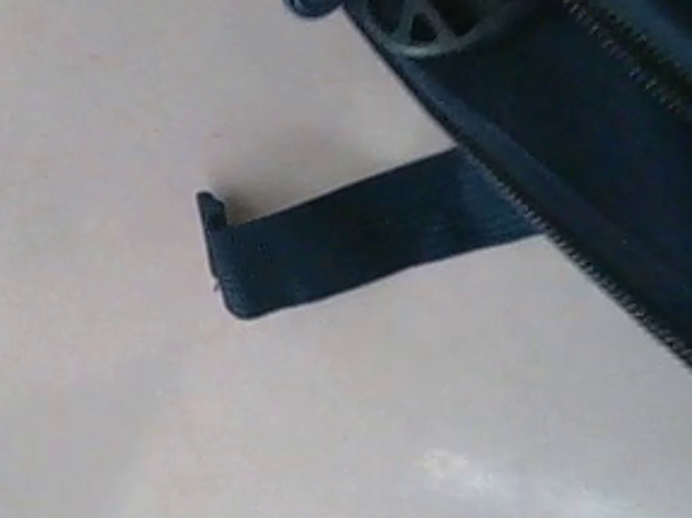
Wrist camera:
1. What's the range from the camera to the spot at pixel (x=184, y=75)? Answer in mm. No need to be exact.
Approximately 265 millimetres
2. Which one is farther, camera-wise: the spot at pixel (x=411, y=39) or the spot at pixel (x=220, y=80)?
The spot at pixel (x=220, y=80)
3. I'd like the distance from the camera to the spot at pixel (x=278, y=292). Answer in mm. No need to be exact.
Approximately 242 millimetres
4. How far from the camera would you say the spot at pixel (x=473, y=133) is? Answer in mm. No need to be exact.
Approximately 167 millimetres
